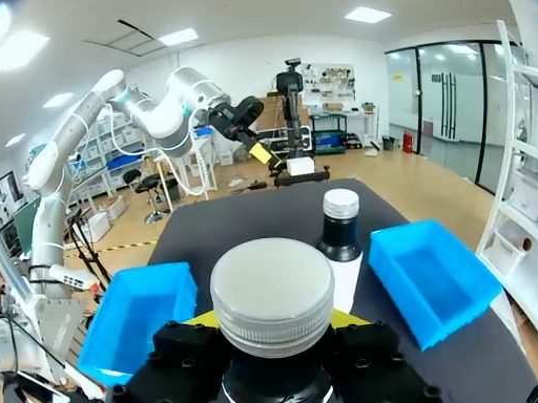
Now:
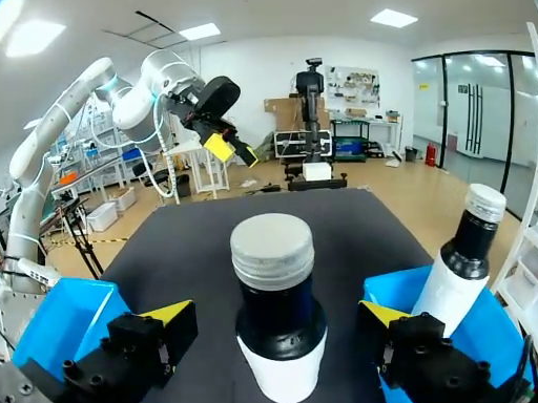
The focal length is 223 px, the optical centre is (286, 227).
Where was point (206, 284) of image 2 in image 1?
hidden
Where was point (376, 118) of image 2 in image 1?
[353, 110]
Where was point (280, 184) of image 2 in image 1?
[266, 180]
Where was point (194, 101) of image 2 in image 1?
[230, 115]
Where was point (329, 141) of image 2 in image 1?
[308, 136]
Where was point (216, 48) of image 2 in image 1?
[194, 52]
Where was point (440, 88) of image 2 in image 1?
[414, 78]
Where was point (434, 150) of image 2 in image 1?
[411, 137]
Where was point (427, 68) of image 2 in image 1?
[400, 59]
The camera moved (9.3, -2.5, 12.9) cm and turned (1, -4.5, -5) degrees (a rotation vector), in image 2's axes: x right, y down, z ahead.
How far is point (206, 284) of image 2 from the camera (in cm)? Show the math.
In image 1: hidden, so can't triangulate
Depth by eye ~ 34.6 cm
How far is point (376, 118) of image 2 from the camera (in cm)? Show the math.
In image 1: (353, 110)
Lens distortion: too large to triangulate
Depth by eye ~ 384.8 cm
